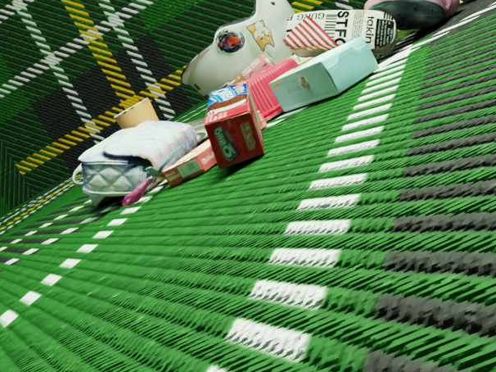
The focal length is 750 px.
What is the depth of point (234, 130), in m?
0.883
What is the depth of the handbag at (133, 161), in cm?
118.4
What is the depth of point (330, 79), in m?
1.003
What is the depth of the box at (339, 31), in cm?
108.8
